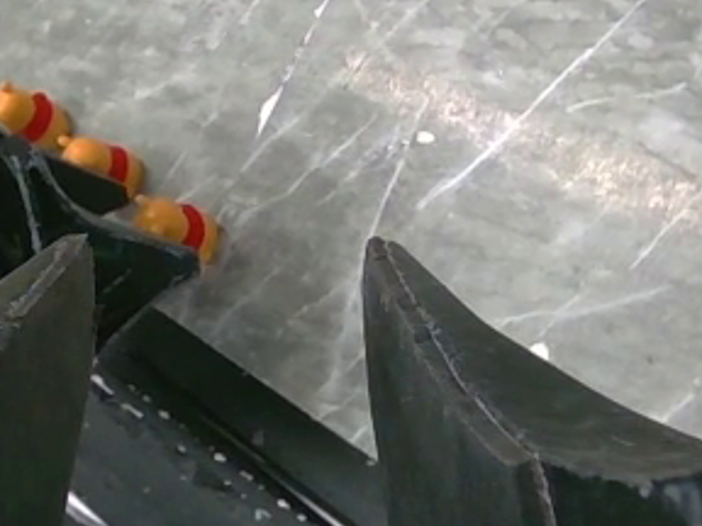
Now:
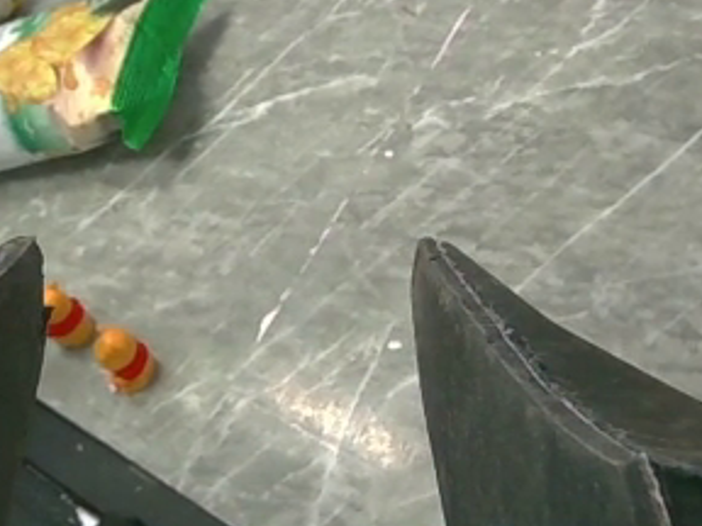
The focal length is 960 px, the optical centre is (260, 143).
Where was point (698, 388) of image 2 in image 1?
out of view
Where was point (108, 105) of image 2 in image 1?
out of view
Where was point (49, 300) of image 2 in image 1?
[6, 105]
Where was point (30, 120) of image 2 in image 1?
out of view
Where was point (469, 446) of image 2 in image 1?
on the gripper
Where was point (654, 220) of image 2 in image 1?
out of view
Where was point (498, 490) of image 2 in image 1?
on the gripper
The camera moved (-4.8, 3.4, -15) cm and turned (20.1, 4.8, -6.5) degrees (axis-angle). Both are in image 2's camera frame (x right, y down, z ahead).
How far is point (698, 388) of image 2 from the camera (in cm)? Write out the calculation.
Match in image 1: out of view, so can't triangulate
Depth by eye ≈ 47.3 cm
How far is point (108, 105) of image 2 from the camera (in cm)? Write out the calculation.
Match in image 1: out of view, so can't triangulate
Depth by eye ≈ 68.7 cm
